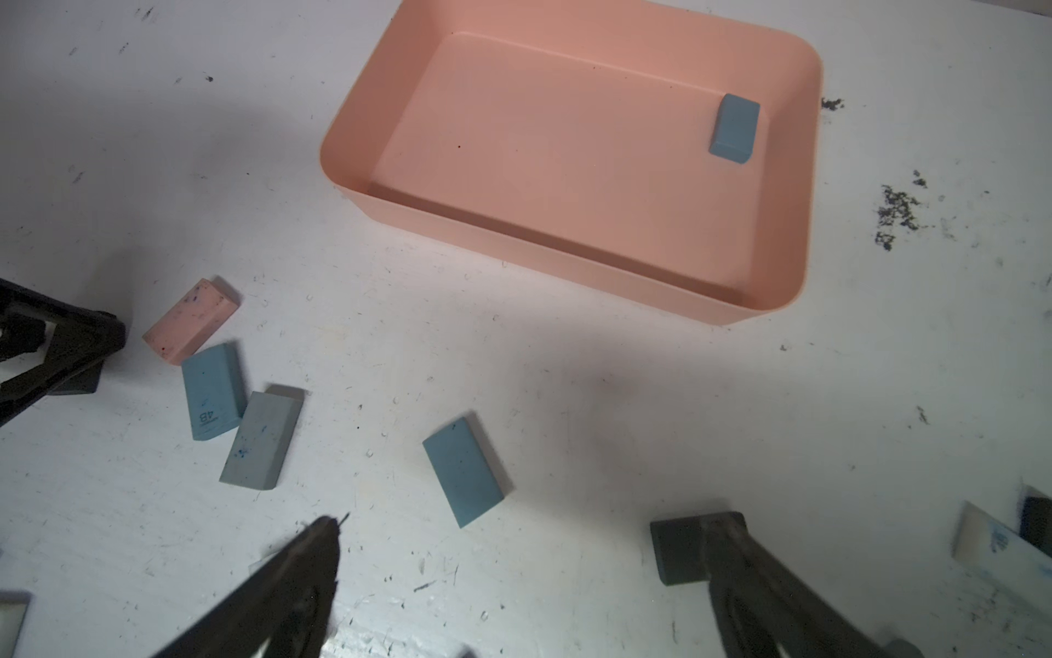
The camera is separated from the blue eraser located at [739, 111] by 0.254 m.
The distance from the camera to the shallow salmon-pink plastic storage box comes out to 0.260 m.
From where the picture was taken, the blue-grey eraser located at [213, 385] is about 0.202 m away.
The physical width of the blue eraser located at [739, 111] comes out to 0.027 m.
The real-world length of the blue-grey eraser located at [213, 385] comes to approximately 0.046 m.
